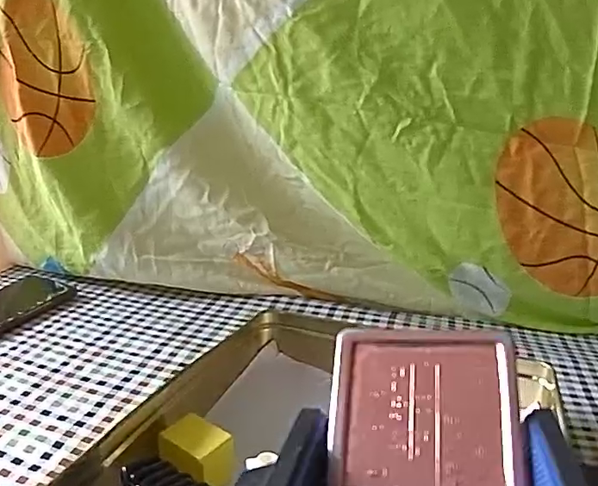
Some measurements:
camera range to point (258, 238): 485 millimetres.
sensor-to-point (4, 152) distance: 481 millimetres.
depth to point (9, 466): 239 millimetres.
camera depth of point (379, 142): 428 millimetres.
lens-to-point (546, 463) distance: 85 millimetres.
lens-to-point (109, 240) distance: 483 millimetres.
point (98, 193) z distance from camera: 475 millimetres.
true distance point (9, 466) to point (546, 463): 272 millimetres.
